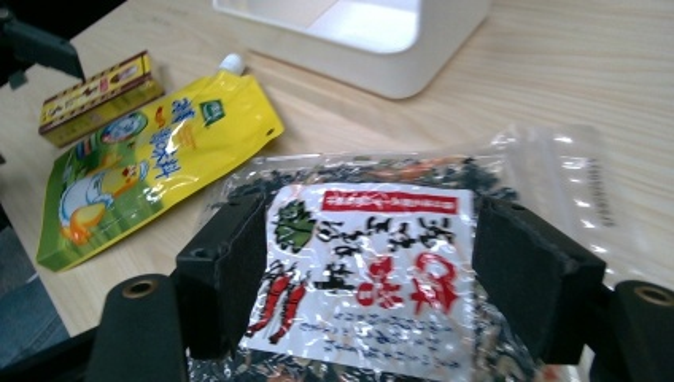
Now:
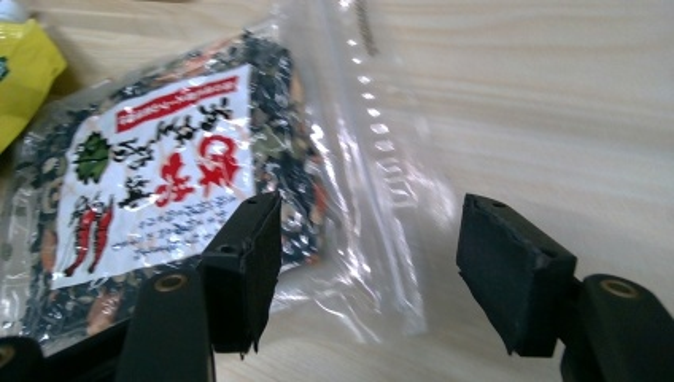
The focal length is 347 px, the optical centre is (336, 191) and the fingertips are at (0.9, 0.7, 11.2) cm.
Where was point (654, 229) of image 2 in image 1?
out of view
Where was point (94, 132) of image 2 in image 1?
[297, 201]
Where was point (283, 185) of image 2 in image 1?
[506, 335]
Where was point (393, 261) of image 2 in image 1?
out of view
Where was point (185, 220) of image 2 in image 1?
[390, 331]
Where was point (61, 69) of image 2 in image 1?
[279, 132]
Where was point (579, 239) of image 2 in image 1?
out of view
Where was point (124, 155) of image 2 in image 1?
[329, 236]
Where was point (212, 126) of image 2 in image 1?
[431, 243]
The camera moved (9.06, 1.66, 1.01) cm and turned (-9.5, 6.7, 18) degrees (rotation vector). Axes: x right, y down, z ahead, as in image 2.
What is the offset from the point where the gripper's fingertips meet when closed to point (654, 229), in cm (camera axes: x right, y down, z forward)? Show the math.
Match in image 1: out of view, so can't triangulate
Estimated depth ≈ 12.0 cm
Right of the camera = (x - centre x) · depth / focal length = (654 - 336) · 12.0 / 347 = 11.0 cm
Down from the camera = (y - centre y) · depth / focal length = (229 - 191) · 12.0 / 347 = 1.3 cm
Offset = (right, down, depth) - fingertips = (11.0, 1.3, 12.0) - (0.9, 0.7, 11.2) = (10.1, 0.6, 0.8) cm
If I closed now, would that point be between the fingertips? no
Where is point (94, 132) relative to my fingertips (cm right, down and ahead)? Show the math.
Match in image 1: (297, 201)
Lens distortion: small
With the camera's turn undone = (297, 201) rotated by (9.5, -6.7, -18) degrees = (251, 162)
Shift in x = 251 - 94 = 157 px
Pixels from centre = 251 - 336 = -85 px
Depth = (focal length · move right - pixels from centre · move ahead) / shift = (347 · 9.06 - (-85) · 1.01) / 157 = (3143.82 - (-85.85)) / 157 = 3229.67 / 157 = 20.6 cm
Right of the camera ≈ -14.6 cm
Down from the camera ≈ -3.5 cm
Offset = (right, down, depth) - fingertips = (-14.6, -3.5, 20.6) - (0.9, 0.7, 11.2) = (-15.5, -4.2, 9.4) cm
If I closed now, would that point be between the fingertips? no
